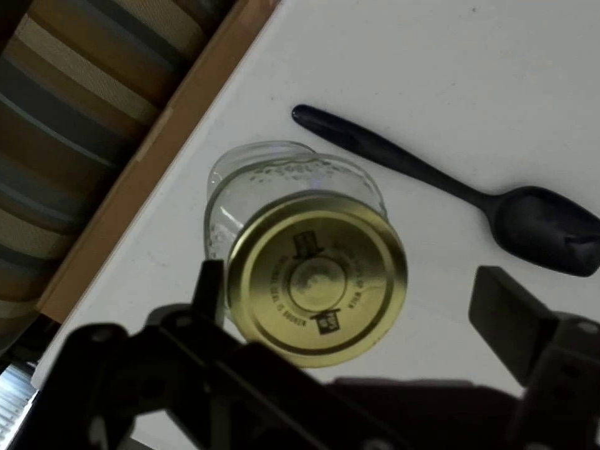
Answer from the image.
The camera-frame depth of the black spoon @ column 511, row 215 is 13.7 inches.
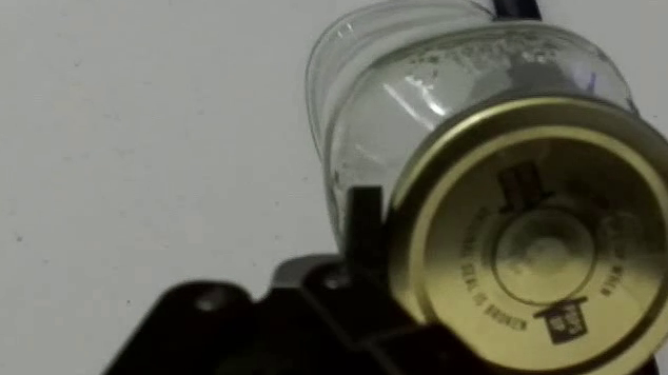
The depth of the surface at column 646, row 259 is 5.9 inches.
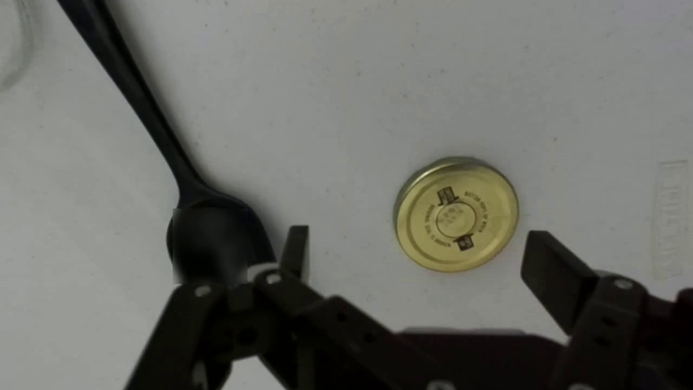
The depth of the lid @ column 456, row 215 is 8.7 inches.
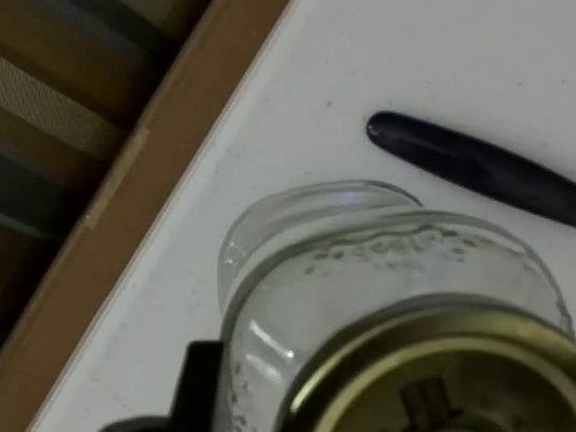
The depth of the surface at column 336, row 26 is 11.9 inches.
